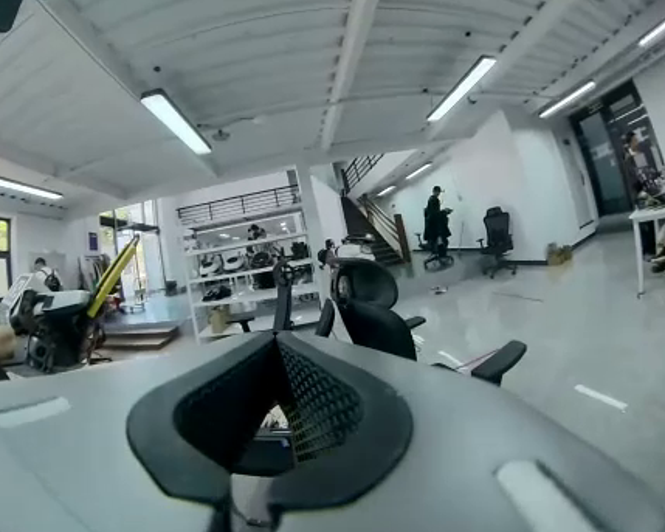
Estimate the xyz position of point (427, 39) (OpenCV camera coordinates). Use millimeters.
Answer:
(1057, -2061, 1600)

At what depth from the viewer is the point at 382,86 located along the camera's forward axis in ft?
7.51

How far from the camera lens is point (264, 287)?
12.164 ft

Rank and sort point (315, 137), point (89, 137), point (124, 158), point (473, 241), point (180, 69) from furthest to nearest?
point (473, 241) → point (315, 137) → point (124, 158) → point (89, 137) → point (180, 69)

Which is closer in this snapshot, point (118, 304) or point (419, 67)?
point (419, 67)

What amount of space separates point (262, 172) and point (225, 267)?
170.2 centimetres

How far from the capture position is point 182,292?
4641mm

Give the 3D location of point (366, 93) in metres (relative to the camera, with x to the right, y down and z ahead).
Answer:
(0.511, -2.040, 2.402)

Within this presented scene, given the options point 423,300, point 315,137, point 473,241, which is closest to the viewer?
point 315,137

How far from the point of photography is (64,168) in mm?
1684

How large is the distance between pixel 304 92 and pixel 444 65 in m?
1.69

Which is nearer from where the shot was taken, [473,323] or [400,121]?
[473,323]

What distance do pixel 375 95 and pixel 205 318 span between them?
4182 mm

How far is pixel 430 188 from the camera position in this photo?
492.0 centimetres

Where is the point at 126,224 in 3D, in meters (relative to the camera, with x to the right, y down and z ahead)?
(-4.559, -0.745, 3.903)

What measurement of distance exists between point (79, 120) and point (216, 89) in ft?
4.94

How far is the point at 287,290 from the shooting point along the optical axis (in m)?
1.50

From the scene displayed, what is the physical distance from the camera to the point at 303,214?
12.203 feet

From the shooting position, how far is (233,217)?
131.63 inches

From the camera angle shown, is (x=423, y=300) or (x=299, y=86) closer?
(x=299, y=86)

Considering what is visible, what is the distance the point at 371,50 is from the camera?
1.65m

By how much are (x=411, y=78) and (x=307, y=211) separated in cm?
241.0

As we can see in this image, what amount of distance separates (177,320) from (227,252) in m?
1.87
